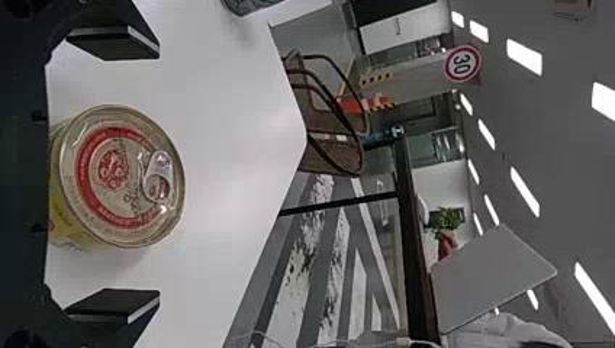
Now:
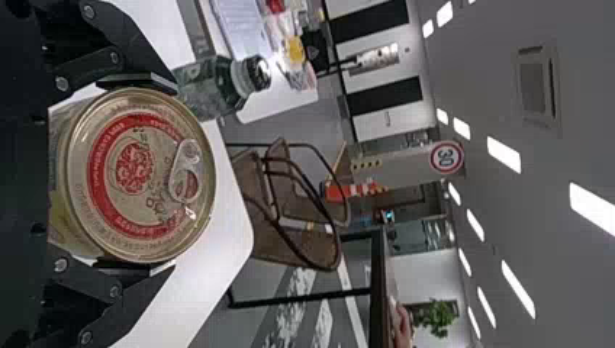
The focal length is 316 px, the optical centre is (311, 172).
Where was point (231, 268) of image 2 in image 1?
[296, 155]
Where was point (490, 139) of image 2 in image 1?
[511, 42]
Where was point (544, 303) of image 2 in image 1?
[548, 204]
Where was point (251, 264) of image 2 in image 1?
hidden
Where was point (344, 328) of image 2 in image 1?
[360, 233]
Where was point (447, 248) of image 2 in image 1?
[456, 160]
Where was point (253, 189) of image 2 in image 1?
hidden
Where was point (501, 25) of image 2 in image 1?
out of view
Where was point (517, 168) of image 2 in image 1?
[537, 71]
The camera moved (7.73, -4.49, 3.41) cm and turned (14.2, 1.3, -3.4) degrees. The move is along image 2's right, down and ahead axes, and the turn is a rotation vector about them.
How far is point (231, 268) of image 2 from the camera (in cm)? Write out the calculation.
Match in image 1: (296, 155)
Lens distortion: small
Without the rotation = (296, 155) rotated by (-14.2, -1.3, 3.4) degrees = (287, 233)
Parallax in x = 287 − 231 = 56 px
Pixels from centre = 287 − 311 = -24 px
Depth = (focal length × move right − pixels from centre × move ahead) / parallax = (316 × 7.73 − (-24) × 3.41) / 56 = (2442.68 − (-81.84)) / 56 = 2524.52 / 56 = 45.1 cm
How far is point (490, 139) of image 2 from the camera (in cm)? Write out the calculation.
Match in image 1: (511, 42)
Lens distortion: small
Without the rotation = (511, 42) rotated by (-14.2, -1.3, 3.4) degrees = (494, 138)
Parallax in x = 494 − 490 = 4 px, too small to triangulate
Depth ≈ 496.0 cm
